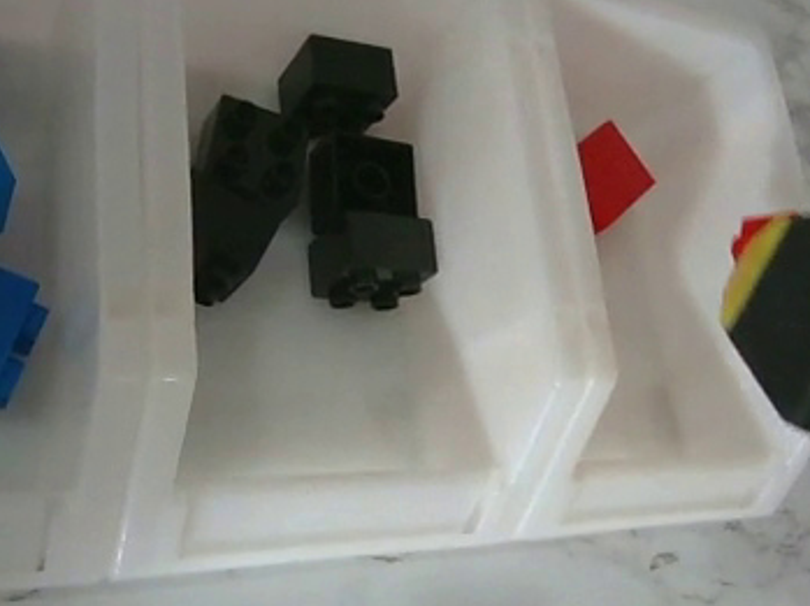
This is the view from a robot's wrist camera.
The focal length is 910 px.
The containers @ column 353, row 537 is positioned to the gripper's left.
Only counting the approach direction, the containers @ column 353, row 537 is forward of the fingertip plane by 117 mm.
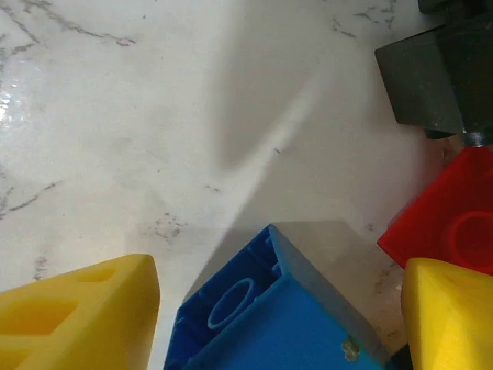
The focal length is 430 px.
The red neighbour @ column 486, row 233 is positioned to the gripper's right.
Only counting the approach direction, the red neighbour @ column 486, row 233 is forward of the fingertip plane by 6 mm.
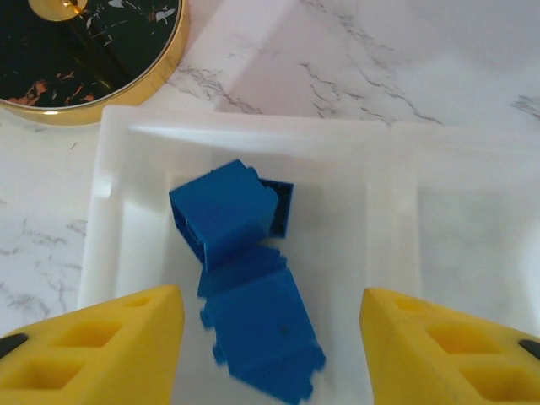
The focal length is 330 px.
The tray @ column 114, row 212 is positioned to the gripper's left.
Only counting the approach direction, the tray @ column 114, row 212 is forward of the fingertip plane by 42 mm.
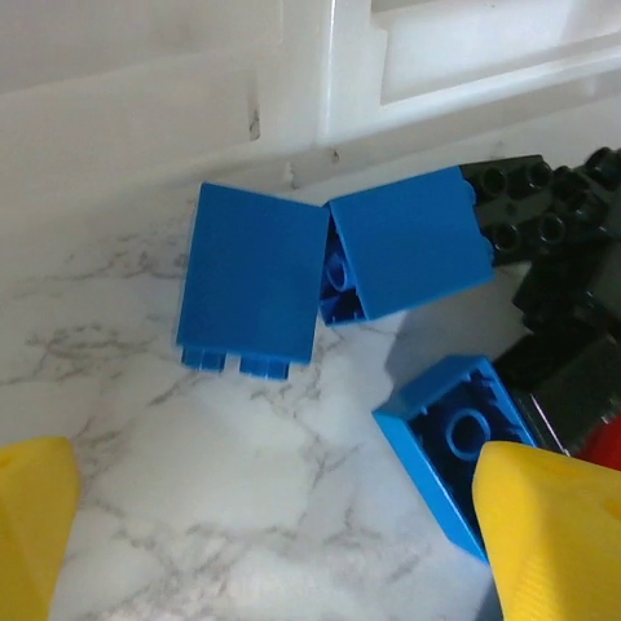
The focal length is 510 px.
The upturned blue brick @ column 448, row 440 is positioned to the gripper's right.
Only counting the approach direction, the upturned blue brick @ column 448, row 440 is forward of the fingertip plane by 34 mm.
